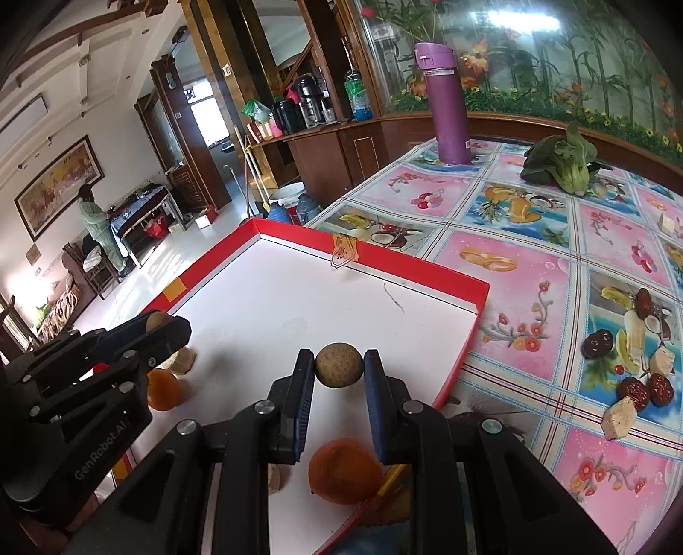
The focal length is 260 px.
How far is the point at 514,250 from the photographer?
201mm

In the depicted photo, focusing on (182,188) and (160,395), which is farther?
(182,188)

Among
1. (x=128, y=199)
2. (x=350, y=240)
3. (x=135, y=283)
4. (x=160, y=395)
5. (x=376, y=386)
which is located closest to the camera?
(x=376, y=386)

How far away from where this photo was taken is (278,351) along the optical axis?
180 millimetres

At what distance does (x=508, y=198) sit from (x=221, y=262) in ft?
1.161

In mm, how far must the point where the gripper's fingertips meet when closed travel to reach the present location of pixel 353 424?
40

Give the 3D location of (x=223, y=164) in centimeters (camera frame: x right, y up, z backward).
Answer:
(-191.0, 207.9, -374.4)

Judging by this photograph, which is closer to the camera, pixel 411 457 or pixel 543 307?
pixel 411 457

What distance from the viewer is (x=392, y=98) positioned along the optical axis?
1106 mm

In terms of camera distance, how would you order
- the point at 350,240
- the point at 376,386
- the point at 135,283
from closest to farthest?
1. the point at 376,386
2. the point at 350,240
3. the point at 135,283

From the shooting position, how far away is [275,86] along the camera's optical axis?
1.582m

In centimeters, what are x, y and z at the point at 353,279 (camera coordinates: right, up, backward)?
(1.3, 0.7, -21.8)

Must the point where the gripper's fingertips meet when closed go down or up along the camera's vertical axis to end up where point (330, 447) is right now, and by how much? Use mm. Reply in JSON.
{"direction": "down", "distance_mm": 33}

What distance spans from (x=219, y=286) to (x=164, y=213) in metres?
4.085

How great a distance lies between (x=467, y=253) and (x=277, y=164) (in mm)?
2002

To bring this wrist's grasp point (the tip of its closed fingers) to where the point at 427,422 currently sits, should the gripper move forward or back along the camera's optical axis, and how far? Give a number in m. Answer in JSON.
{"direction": "back", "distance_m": 0.059}

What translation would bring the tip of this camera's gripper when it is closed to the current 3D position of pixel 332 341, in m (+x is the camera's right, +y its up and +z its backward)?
(-0.005, 0.000, -0.049)

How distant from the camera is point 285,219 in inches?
63.72

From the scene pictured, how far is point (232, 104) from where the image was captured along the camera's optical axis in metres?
1.594

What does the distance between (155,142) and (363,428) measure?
16.740 feet

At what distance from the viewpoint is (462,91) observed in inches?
12.03

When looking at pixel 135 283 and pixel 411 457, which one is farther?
pixel 135 283

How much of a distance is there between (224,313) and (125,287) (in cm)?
334.0

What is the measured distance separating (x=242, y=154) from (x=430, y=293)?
84.85 inches

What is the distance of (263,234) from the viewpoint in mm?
299

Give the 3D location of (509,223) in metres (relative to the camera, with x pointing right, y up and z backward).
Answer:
(0.181, 0.069, -0.230)

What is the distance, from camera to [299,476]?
11.4cm
